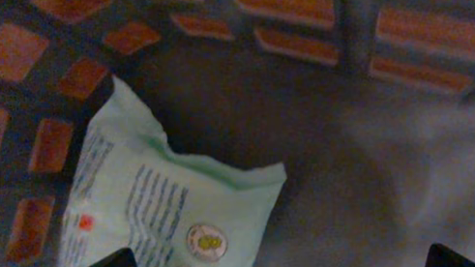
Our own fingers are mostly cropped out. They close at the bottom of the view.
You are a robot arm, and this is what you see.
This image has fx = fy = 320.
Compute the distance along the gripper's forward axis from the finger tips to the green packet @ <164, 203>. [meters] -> Approx. 0.012 m.
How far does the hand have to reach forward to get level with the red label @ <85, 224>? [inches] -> Estimated 0.6 in.
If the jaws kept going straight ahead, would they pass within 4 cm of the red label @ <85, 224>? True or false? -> false
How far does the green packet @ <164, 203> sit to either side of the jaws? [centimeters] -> Roughly 3.7 cm left.
